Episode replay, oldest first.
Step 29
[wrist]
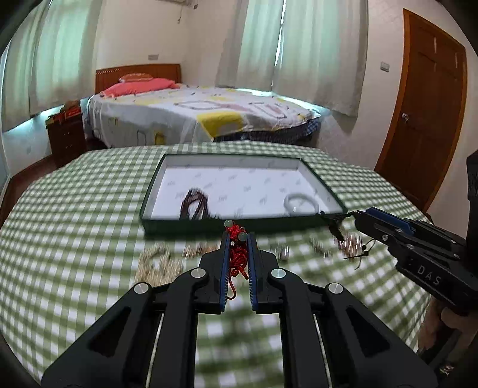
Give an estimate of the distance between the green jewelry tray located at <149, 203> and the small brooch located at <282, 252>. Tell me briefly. Just about 21.1 cm.
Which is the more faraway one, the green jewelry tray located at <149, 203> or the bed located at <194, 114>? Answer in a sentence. My answer is the bed.
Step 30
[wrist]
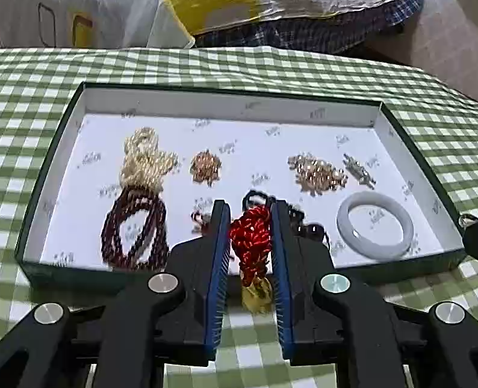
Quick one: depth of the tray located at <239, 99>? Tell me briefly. 37.0 cm from the camera.
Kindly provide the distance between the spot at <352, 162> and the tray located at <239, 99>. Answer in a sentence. That's roughly 13.1 cm.
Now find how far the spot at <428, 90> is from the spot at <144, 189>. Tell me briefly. Roughly 52.2 cm.
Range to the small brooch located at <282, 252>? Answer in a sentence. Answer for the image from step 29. It's 23.5 cm away.
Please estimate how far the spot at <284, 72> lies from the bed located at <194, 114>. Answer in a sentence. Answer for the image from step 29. That's roughly 143.3 cm.
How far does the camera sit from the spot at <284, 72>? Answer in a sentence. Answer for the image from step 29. The camera is 150.7 cm from the spot at <284, 72>.
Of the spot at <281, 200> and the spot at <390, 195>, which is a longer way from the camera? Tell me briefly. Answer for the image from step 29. The spot at <390, 195>, by depth.
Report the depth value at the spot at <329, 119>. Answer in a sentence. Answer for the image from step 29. The depth is 153.7 cm.
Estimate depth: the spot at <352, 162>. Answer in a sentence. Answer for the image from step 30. It's about 35.5 cm away.
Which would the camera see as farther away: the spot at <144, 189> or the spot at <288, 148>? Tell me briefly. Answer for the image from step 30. The spot at <288, 148>, by depth.
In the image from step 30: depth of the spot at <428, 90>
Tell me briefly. Approximately 57.0 cm.
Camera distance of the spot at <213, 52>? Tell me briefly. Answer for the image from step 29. 194.3 cm from the camera.
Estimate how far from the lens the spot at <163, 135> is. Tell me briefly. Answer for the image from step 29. 68.2 cm from the camera.
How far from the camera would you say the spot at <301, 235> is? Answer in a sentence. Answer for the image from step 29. It's roughly 27.2 cm from the lens.
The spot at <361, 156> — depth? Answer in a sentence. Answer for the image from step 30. I'd say 37.1 cm.
